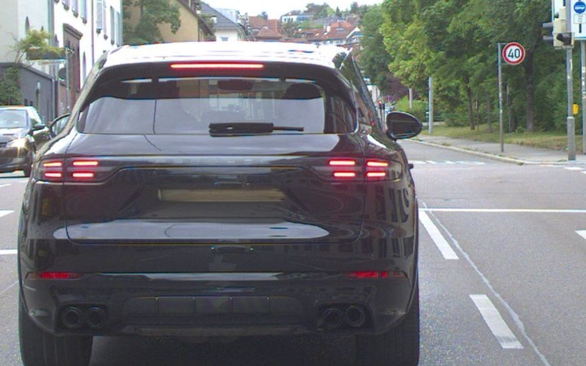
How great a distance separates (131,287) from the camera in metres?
10.7

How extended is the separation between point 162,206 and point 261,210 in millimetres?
454

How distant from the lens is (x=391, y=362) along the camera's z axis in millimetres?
11229

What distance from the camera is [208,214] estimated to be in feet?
34.8

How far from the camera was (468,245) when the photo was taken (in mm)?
20500

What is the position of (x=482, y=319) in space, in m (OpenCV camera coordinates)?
(1.17, 0.84, 14.34)

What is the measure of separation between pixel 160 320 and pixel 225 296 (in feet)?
1.06

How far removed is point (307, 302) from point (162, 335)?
0.70 m

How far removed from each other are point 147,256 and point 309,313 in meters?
0.80

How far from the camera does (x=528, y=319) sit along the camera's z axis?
14441 millimetres

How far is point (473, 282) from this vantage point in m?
17.0

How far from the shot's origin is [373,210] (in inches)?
422

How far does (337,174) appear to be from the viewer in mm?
10699

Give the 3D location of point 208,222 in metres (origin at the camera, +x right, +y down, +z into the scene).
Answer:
(-0.38, 0.18, 10.60)

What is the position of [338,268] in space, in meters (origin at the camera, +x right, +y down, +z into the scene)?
(0.21, 0.39, 10.61)

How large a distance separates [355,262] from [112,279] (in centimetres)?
112

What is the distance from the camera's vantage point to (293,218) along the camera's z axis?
10645 millimetres
